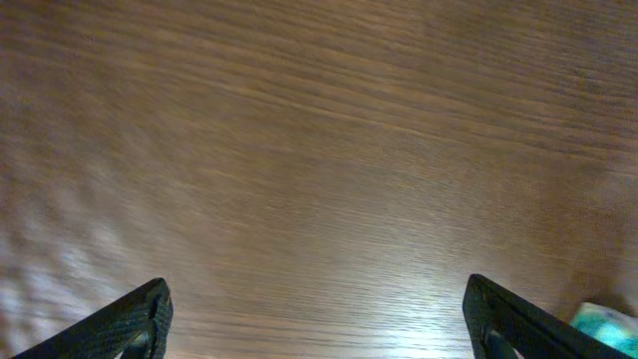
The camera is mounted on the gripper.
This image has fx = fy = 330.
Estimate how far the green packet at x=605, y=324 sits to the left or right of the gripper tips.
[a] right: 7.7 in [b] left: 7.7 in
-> a
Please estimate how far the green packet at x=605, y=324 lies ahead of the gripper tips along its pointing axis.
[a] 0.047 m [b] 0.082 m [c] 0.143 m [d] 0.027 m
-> b
